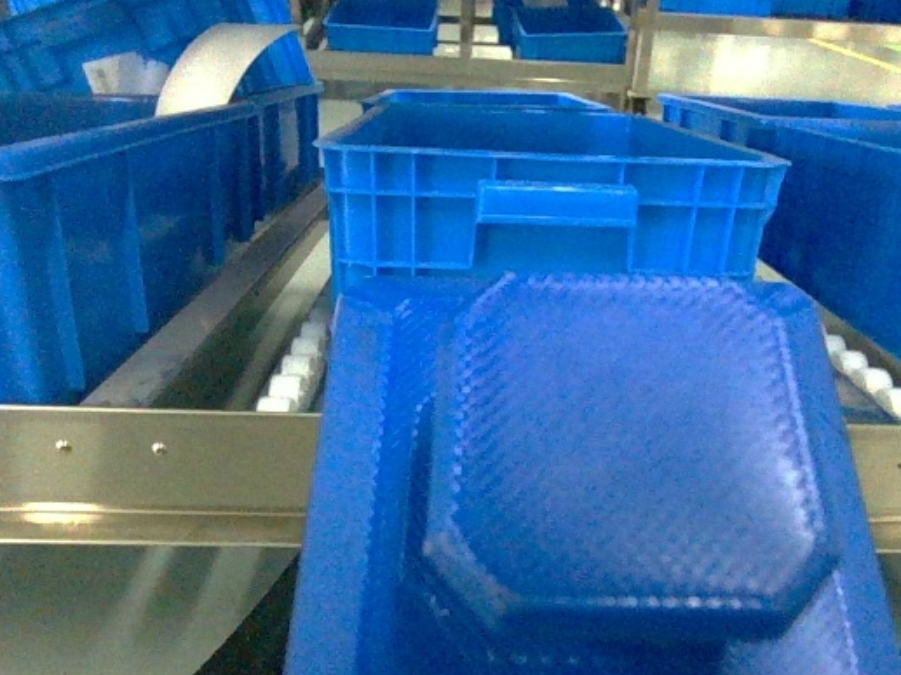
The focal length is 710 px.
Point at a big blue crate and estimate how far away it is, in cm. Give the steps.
Position in the image: (480, 190)
Edges: (330, 198), (777, 185)
Apparent span = sqrt((777 - 330)^2 + (198 - 185)^2) = 447 px
Physical span: about 30.4 cm
Depth = focal length * physical span / apparent span = 710 * 30.4 / 447 = 48.3 cm
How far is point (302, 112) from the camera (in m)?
1.11
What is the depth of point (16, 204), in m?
0.38
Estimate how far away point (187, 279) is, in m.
0.64
